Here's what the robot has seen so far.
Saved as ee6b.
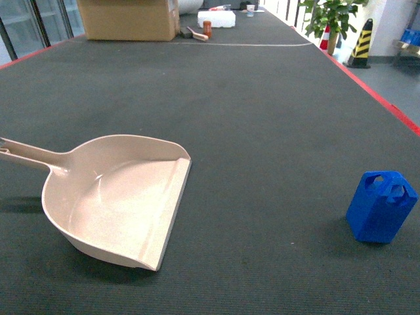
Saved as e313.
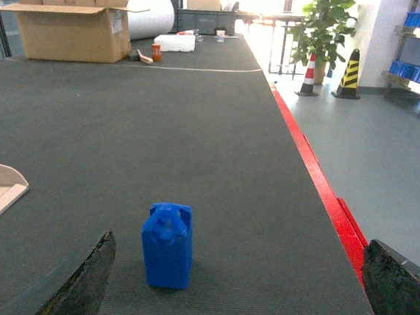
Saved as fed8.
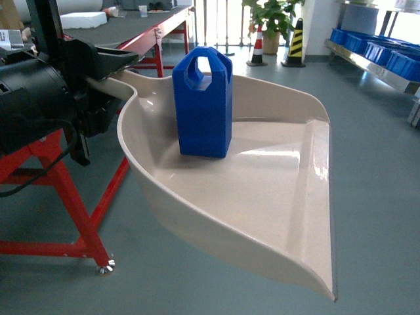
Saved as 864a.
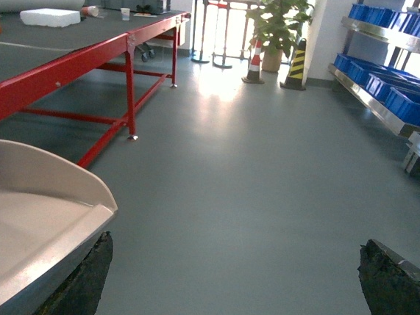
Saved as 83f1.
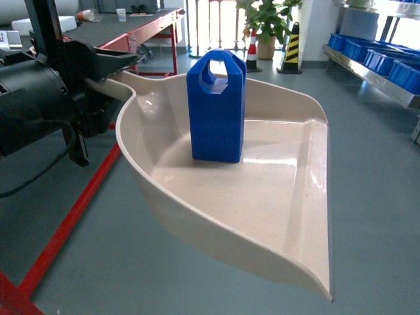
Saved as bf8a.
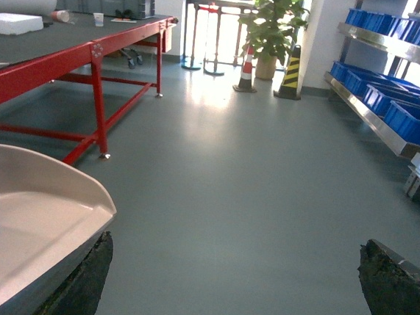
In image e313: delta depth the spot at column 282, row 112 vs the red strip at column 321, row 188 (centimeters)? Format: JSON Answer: {"value_cm": 37.7}
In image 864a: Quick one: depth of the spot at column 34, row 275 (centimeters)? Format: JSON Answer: {"value_cm": 21.5}
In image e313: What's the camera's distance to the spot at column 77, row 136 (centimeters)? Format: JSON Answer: {"value_cm": 69.5}
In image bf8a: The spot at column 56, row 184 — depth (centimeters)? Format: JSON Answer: {"value_cm": 30.4}
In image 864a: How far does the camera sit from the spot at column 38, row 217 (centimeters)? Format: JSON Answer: {"value_cm": 27.7}
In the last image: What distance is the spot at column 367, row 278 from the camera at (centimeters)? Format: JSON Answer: {"value_cm": 9.5}
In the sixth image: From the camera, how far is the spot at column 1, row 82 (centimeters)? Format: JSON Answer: {"value_cm": 102.4}
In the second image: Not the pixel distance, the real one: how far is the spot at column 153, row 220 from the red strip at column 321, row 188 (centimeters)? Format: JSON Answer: {"value_cm": 34.9}
